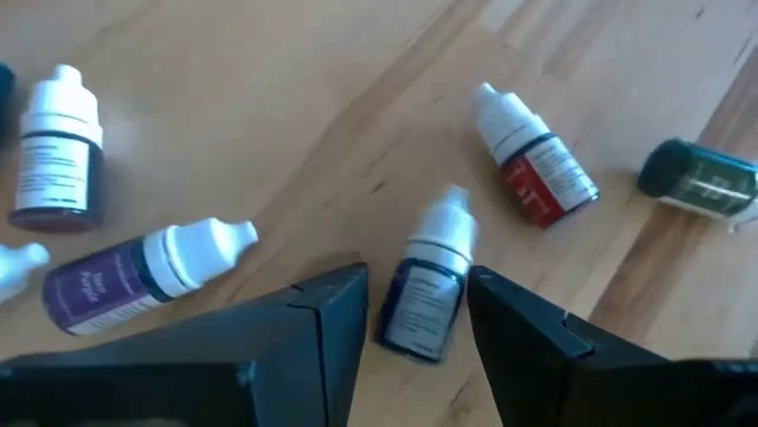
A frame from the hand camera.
> What's the distance between the gripper's fingertips and the red-labelled bottle seen at (539,166)? Report lengths in inches. A rough figure will do. Write numbers in words.
Two inches.
